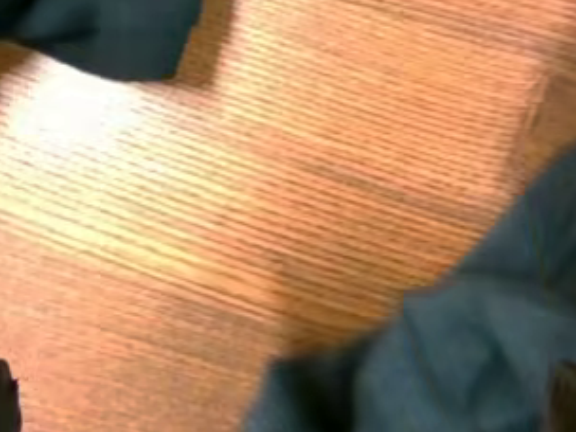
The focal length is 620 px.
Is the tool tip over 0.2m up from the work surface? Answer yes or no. No
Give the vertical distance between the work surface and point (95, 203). 0.000m
